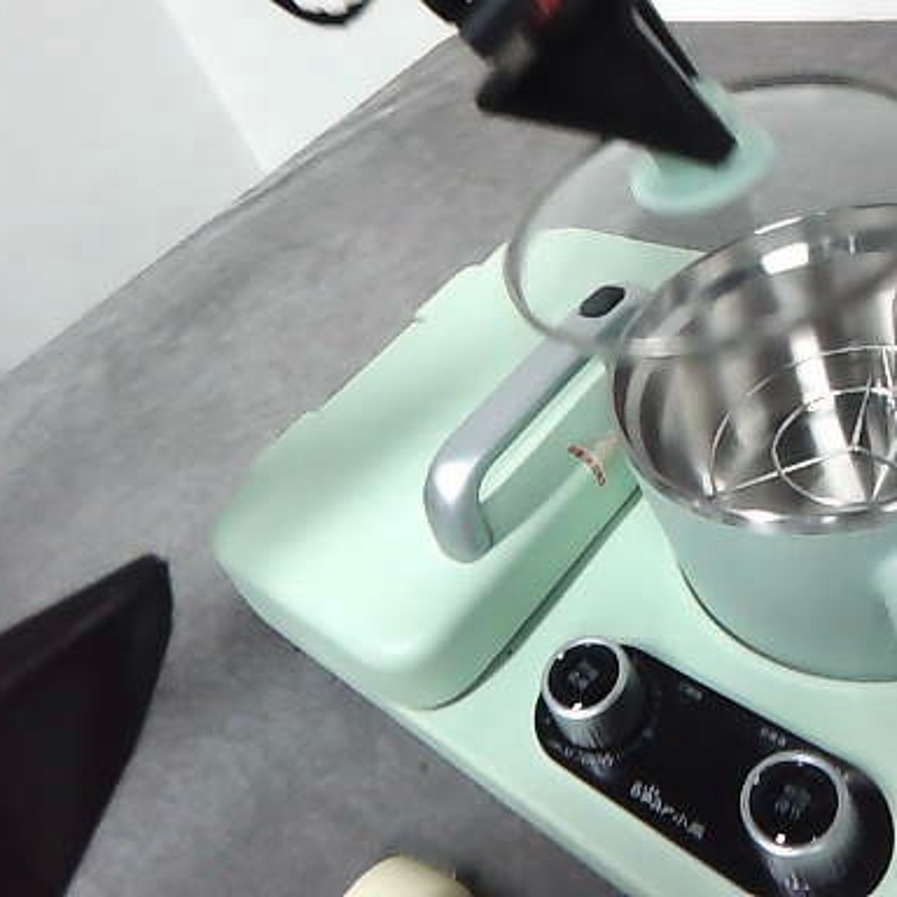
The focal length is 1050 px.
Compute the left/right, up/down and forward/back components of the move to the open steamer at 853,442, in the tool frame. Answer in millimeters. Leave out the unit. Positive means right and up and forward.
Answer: 106, -97, 225
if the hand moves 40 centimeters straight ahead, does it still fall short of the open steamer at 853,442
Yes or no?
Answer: No.
